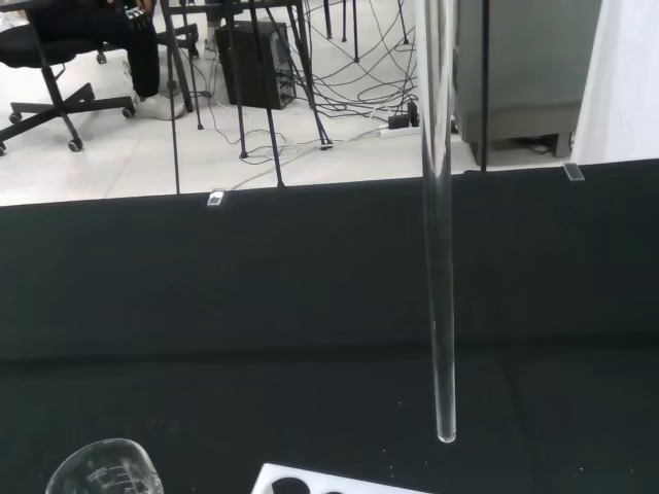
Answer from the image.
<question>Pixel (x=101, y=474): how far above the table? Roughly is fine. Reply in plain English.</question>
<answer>It's 7 cm up.</answer>
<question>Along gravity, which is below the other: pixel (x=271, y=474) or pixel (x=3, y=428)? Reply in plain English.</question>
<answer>It's pixel (x=3, y=428).</answer>
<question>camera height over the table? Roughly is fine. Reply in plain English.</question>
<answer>It's 44 cm up.</answer>
